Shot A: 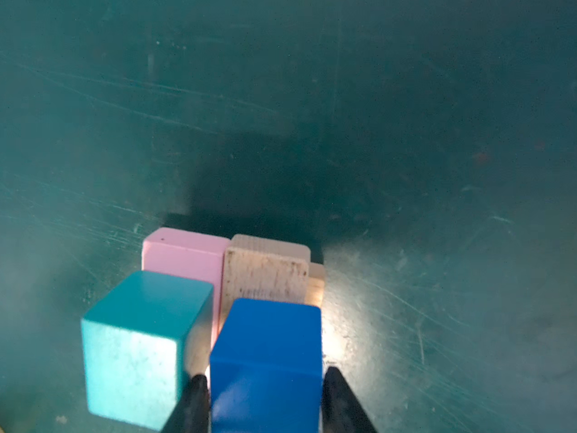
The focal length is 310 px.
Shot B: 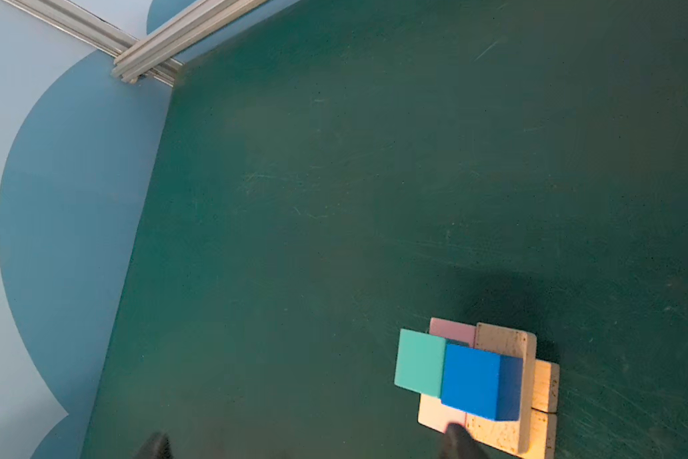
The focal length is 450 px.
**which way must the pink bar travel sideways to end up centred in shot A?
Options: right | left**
right

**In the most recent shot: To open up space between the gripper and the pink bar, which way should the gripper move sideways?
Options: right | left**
left

